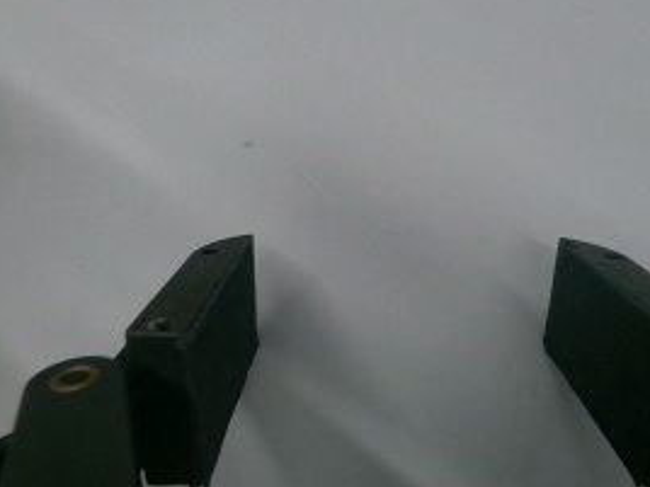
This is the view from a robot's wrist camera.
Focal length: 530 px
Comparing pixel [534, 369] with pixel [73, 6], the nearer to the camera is pixel [534, 369].
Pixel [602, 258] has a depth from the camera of 81 mm.
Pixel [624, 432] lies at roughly 69 mm from the camera.
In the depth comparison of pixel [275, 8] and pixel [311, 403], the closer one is pixel [311, 403].
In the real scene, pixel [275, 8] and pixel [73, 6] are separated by 58 mm, point to point.
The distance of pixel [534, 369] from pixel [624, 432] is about 31 mm.
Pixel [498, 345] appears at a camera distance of 103 mm.
